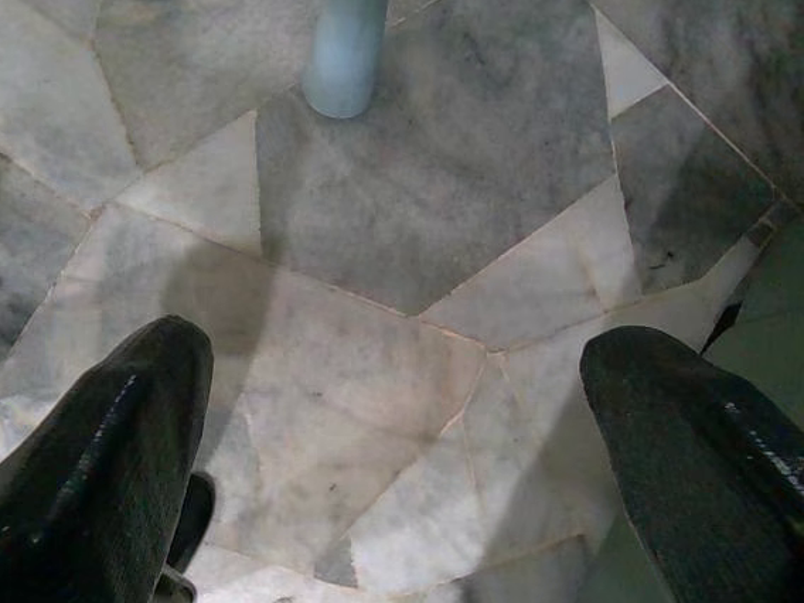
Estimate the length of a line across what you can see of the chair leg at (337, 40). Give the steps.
True span ≈ 6.9 cm
Edge pixels: (313, 36), (380, 48)
Span in the image = sqrt((380 - 313)^2 + (48 - 36)^2) = 68 px
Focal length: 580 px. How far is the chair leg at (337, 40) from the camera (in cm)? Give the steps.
Distance from the camera = focal length * true span / span in the image = 580 * 6.9 / 68 = 58.9 cm
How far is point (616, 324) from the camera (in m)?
0.71
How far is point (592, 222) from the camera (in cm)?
71.6
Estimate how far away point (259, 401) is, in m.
0.64
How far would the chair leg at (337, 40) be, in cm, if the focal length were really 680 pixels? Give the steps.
Distance from the camera = focal length * true span / span in the image = 680 * 6.9 / 68 = 69.0 cm
